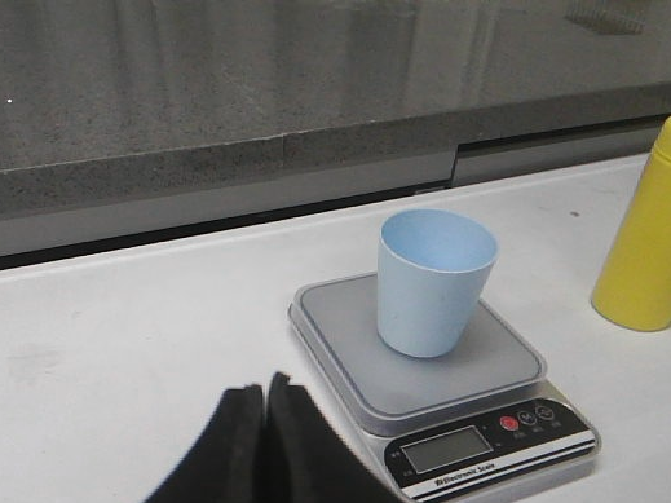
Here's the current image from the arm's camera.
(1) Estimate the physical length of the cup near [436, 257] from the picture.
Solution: About 10 cm
